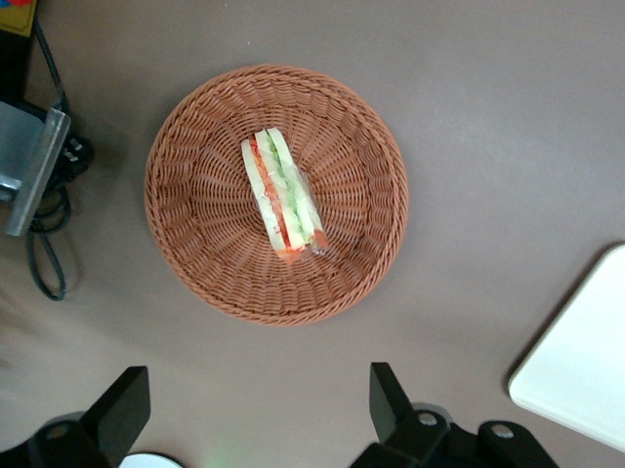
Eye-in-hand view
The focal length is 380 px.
Determine the vector, in centimetres, from the camera's origin to the triangular white-bread sandwich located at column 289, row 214, with components along x right, y down, z forward.
=> (-2.4, -2.4, 35.9)
